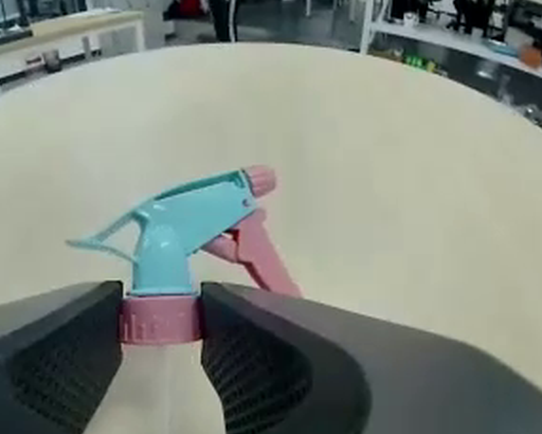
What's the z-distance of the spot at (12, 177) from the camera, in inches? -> approximately 8.9 in
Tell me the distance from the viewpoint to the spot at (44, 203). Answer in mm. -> approximately 220 mm
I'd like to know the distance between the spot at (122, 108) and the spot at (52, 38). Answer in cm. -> approximately 114.7 cm
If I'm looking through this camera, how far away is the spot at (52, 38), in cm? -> approximately 88.7 cm
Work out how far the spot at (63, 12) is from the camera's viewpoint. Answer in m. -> approximately 2.493 m
